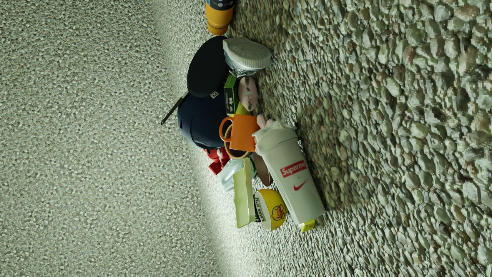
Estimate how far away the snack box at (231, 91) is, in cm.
98.7
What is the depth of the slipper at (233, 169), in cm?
125.1
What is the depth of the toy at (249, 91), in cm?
96.3
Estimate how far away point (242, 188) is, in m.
1.06
